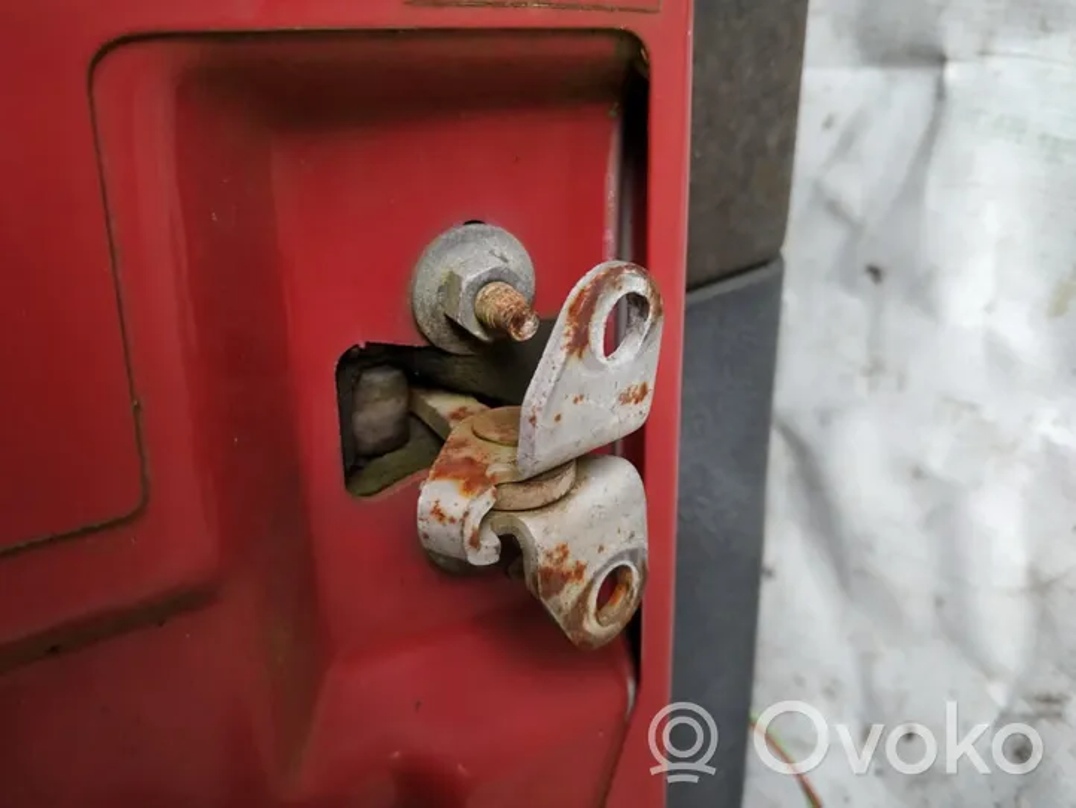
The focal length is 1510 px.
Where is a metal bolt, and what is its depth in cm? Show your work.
Pixel: (505, 310)
Opposite edges: (479, 291), (534, 333)
Apparent size = sqrt((534 - 479)**2 + (333 - 291)**2) = 69 px
Actual size ~ 1.2 cm
Distance from the camera = focal length * actual size / apparent size = 1510 * 1.2 / 69 = 26.3 cm
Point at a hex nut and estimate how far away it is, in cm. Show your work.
Pixel: (465, 282)
Opposite edges: (426, 337), (504, 230)
Apparent size = sqrt((504 - 426)**2 + (337 - 230)**2) = 132 px
Actual size ~ 2.3 cm
Distance from the camera = focal length * actual size / apparent size = 1510 * 2.3 / 132 = 26.3 cm
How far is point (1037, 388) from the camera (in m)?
0.364
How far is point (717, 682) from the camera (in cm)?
36.9
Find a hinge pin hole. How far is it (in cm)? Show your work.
Pixel: (626, 327)
Opposite edges: (614, 361), (637, 292)
Apparent size = sqrt((637 - 614)**2 + (361 - 292)**2) = 73 px
Actual size ~ 1.2 cm
Distance from the camera = focal length * actual size / apparent size = 1510 * 1.2 / 73 = 24.8 cm
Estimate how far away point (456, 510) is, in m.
0.250
